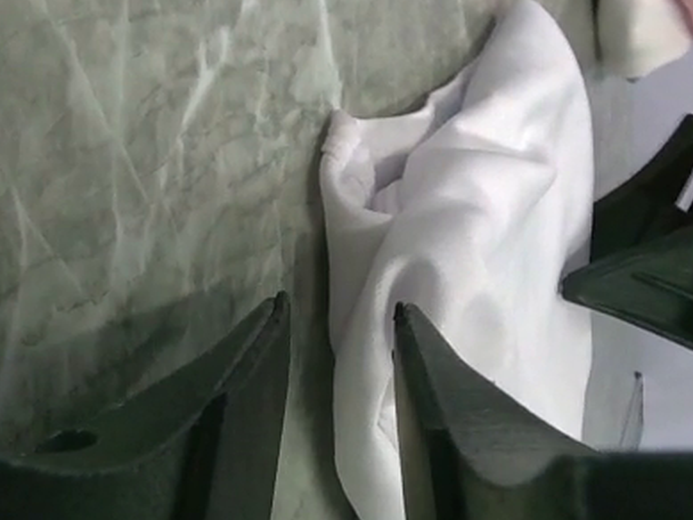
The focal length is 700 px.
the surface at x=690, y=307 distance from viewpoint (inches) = 13
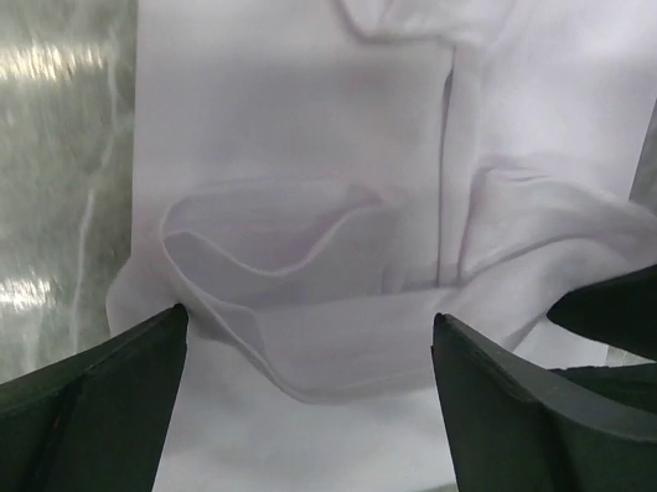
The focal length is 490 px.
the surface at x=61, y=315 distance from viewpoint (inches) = 6
